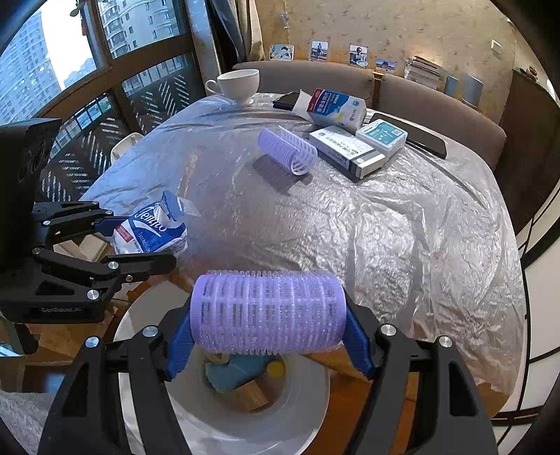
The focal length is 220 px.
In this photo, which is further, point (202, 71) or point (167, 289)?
point (202, 71)

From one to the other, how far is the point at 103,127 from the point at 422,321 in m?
1.449

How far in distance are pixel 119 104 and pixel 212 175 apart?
111.0 cm

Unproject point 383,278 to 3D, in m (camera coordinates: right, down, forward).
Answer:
(0.094, 0.034, 0.158)

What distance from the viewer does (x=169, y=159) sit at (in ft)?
0.958

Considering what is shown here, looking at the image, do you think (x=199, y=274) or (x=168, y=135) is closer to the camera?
(x=199, y=274)

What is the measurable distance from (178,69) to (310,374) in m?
1.746

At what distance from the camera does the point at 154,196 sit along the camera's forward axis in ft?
0.807

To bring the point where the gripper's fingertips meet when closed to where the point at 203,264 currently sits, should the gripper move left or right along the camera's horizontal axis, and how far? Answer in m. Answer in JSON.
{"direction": "left", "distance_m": 0.060}

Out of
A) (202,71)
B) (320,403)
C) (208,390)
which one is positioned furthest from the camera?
(202,71)

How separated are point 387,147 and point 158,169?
32.0cm

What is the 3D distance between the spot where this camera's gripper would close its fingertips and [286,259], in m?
0.055

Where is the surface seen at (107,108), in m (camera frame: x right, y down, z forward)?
(-0.911, -0.723, 0.789)

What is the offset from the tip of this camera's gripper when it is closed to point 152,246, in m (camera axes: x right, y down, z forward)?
(-0.086, -0.030, 0.010)

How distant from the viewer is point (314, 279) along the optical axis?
0.101 meters

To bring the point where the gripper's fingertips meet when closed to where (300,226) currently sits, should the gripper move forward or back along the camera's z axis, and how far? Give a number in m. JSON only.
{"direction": "forward", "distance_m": 0.067}

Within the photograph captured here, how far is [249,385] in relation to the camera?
35.8cm

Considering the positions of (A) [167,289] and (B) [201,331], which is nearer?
(B) [201,331]

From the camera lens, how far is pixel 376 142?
0.767ft

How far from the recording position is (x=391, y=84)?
33.22 inches

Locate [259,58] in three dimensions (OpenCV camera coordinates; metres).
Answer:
(-0.072, -1.270, 1.148)

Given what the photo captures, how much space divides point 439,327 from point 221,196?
24.9 cm

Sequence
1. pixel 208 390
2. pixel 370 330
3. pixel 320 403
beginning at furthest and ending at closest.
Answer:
1. pixel 208 390
2. pixel 320 403
3. pixel 370 330

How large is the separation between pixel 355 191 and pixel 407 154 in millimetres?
136

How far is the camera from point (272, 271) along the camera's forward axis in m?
0.174

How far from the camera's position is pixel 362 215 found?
0.196 meters

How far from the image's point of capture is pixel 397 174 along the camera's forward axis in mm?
226
